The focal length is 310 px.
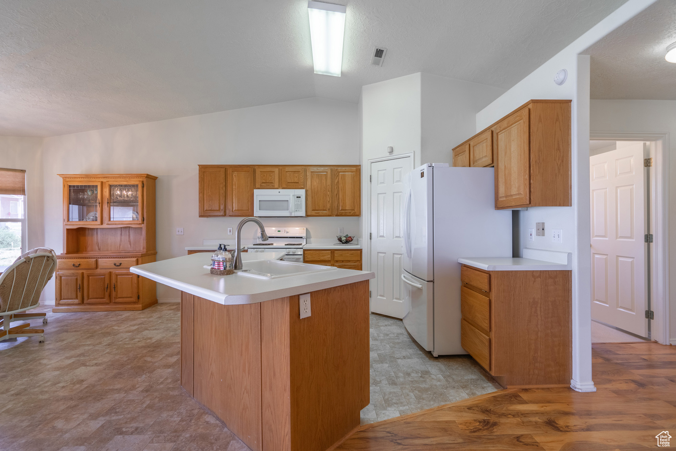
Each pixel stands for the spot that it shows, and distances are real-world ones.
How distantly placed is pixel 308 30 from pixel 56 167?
15.2ft

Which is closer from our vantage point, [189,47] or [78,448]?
[78,448]

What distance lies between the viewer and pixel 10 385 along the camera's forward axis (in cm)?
229

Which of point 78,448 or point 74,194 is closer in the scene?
point 78,448

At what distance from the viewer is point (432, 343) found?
2.75 metres

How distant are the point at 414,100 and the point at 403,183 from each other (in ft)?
3.41

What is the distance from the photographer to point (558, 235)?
7.77 ft

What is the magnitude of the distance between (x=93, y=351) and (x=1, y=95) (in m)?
3.06

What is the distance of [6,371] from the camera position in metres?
2.52

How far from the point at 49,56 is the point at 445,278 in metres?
4.16

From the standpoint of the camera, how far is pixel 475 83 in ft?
12.2

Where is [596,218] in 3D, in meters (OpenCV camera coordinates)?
(3.14, -0.09, 3.79)

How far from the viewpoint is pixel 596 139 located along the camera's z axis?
308 cm

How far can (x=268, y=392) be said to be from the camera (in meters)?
1.47

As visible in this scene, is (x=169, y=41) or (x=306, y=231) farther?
(x=306, y=231)

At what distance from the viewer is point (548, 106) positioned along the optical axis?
2215 mm

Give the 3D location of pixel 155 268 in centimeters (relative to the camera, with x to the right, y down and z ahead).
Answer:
(-117, 28, 200)

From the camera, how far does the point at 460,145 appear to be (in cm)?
348

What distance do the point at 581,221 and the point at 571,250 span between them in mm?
219

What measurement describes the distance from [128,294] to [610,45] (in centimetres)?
572

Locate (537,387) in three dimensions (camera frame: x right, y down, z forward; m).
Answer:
(1.41, 1.14, 2.20)

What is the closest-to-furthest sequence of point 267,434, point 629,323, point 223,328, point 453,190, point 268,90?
point 267,434 < point 223,328 < point 453,190 < point 629,323 < point 268,90

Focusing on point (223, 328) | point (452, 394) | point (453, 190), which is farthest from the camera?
point (453, 190)
